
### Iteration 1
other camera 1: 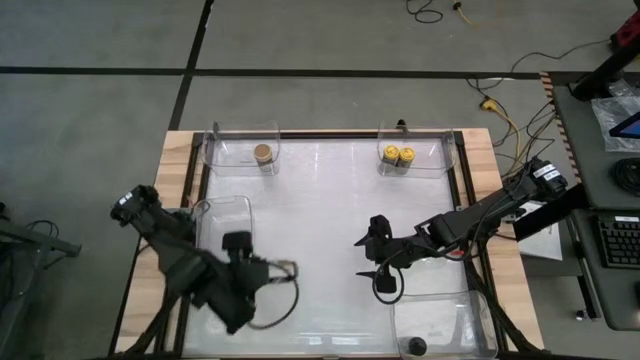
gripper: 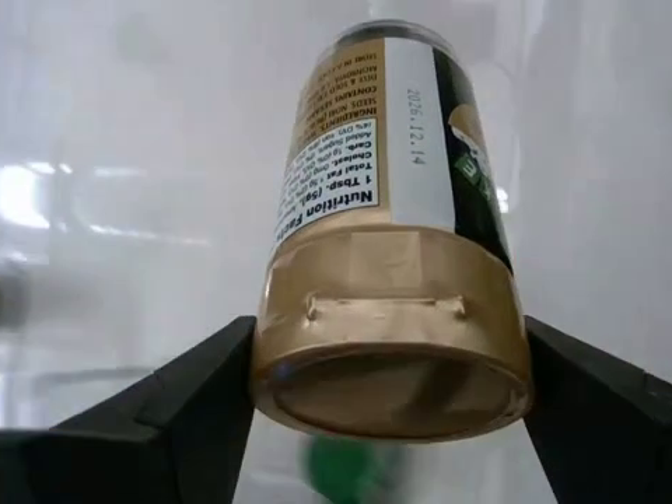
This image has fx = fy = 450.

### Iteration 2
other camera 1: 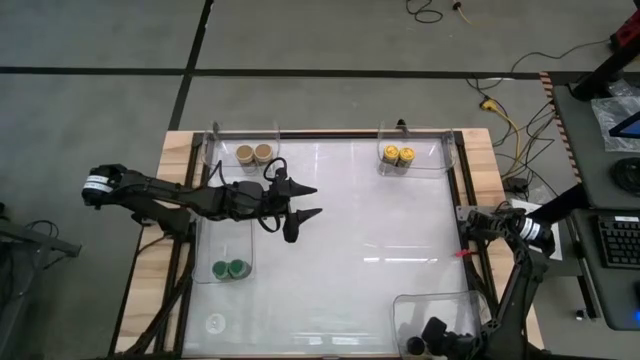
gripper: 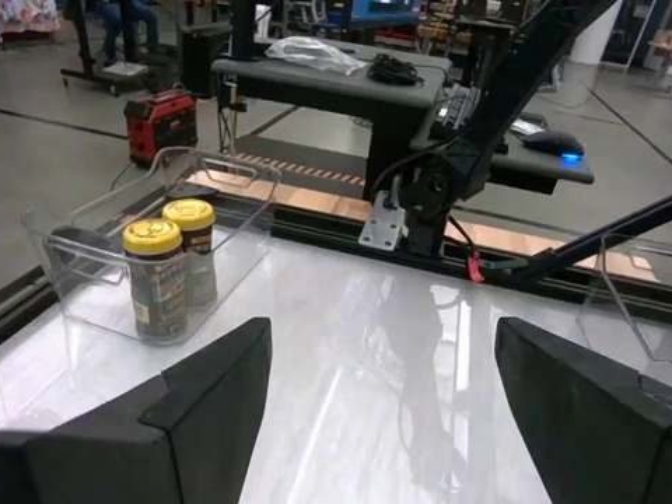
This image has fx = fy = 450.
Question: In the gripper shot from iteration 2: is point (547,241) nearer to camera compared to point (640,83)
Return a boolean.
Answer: True

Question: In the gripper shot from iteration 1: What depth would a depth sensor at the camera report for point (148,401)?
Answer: ~0.065 m

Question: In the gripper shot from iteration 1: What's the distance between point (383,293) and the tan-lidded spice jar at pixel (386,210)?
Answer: ~0.018 m

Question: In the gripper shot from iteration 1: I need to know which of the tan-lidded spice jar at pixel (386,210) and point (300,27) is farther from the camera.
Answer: Point (300,27)

